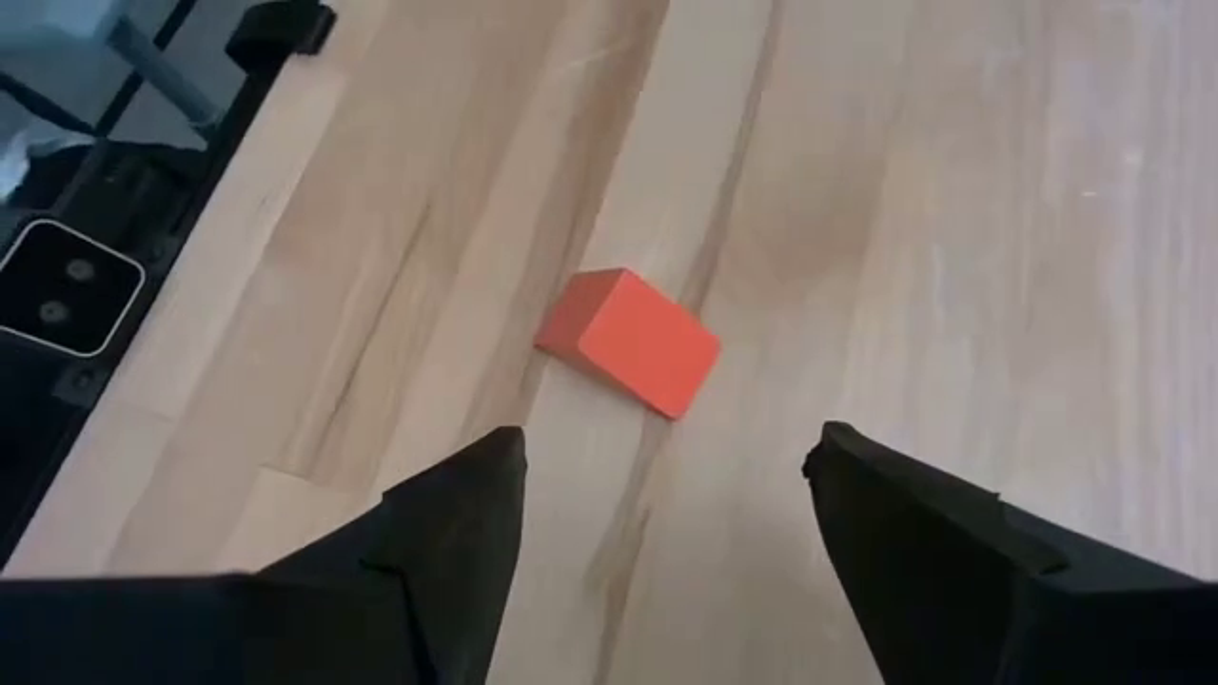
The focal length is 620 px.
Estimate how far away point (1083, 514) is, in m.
0.16
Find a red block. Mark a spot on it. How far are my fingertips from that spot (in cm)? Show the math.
Where the fingertips would meet: at (673, 452), depth ≈ 10.9 cm
Red block: at (628, 339), depth ≈ 18.3 cm
Ahead = object depth − fingertip depth = 18.3 − 10.9 = 7.4 cm
Right of the fingertips ≈ -0.6 cm
Down from the fingertips ≈ -2.1 cm
Distance = √(ahead² + right² + down²) = √(7.4² + (-0.6)² + (-2.1)²) = 7.7 cm
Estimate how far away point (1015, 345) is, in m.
0.18
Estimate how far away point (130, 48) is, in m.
0.59
